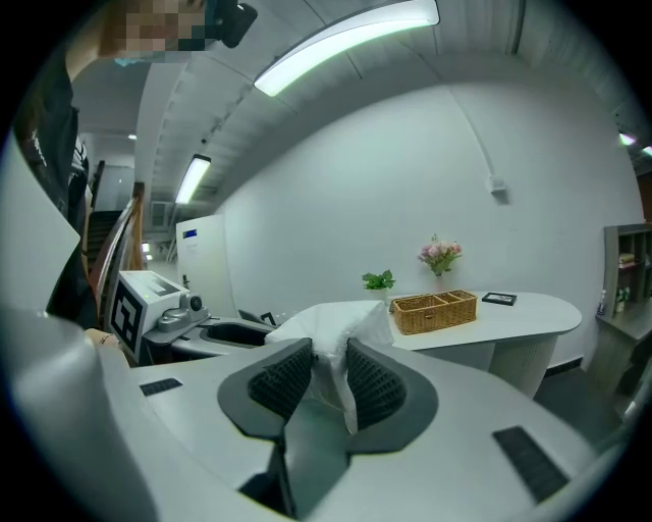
the spot at (365,228) → the tissue pack at (334,330) length = 100.1 cm
viewer distance to the spot at (377,293) = 80.1 cm
nearest to cam (the spot at (290,350)|the tissue pack at (334,330)) = the spot at (290,350)
the spot at (341,360) ↔ the spot at (410,288) distance = 96.9 cm
the spot at (377,293) distance from the spot at (422,169) = 81.0 cm
viewer distance to the spot at (365,228) = 103.6 cm
relative depth the spot at (196,232) wrt the spot at (410,288) = 117.1 cm
